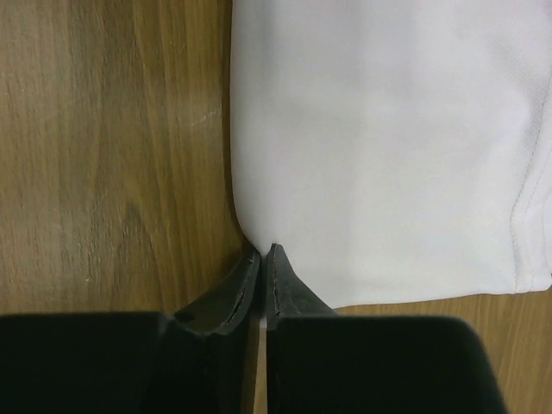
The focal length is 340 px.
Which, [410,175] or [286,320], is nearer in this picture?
[286,320]

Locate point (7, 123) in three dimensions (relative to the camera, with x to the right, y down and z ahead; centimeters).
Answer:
(-9.2, -2.9, 11.5)

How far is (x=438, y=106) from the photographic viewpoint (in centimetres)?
16.0

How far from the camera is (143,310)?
139mm

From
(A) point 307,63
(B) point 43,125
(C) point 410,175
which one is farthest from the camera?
(C) point 410,175

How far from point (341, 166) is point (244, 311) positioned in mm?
93

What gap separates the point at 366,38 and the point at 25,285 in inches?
6.54

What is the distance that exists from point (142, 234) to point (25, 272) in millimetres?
43

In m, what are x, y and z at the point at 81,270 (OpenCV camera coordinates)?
(-0.075, 0.023, 0.130)

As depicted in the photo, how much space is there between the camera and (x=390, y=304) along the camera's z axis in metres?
0.179

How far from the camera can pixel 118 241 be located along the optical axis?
0.434 feet

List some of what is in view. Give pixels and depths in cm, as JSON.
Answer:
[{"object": "cloth", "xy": [388, 129], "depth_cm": 15.6}]

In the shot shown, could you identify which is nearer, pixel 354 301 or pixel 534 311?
pixel 354 301

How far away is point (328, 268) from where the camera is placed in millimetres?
160

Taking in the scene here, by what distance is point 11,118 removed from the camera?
115 millimetres

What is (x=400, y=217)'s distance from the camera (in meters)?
0.167

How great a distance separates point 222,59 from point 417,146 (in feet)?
0.319

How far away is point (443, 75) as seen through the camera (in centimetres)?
15.8
